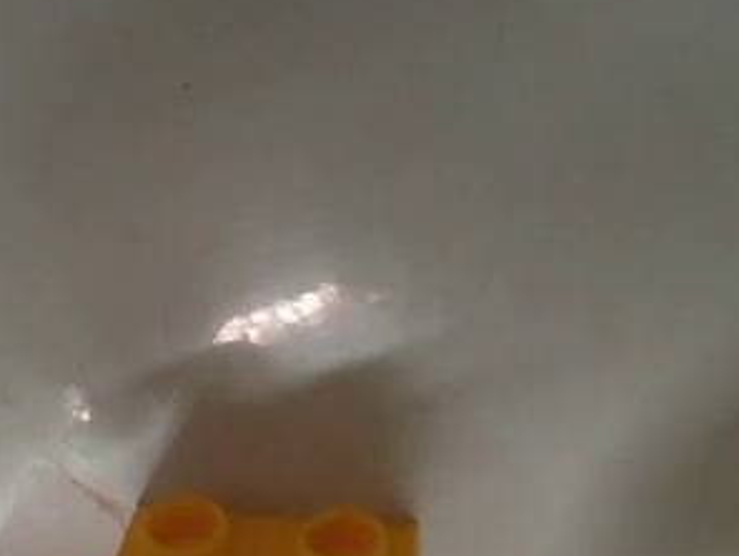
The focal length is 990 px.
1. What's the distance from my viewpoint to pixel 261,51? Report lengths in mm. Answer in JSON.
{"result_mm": 82}
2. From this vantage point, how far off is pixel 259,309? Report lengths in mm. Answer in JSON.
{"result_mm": 93}
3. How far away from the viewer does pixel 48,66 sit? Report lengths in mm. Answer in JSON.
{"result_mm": 83}
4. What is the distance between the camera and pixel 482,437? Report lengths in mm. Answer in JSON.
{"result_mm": 98}
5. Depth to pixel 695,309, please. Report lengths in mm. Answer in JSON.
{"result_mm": 90}
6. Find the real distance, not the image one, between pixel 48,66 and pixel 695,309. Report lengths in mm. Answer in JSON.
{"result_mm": 60}
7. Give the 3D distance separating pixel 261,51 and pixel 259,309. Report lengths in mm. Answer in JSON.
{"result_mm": 24}
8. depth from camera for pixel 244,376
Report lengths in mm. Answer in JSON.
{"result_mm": 97}
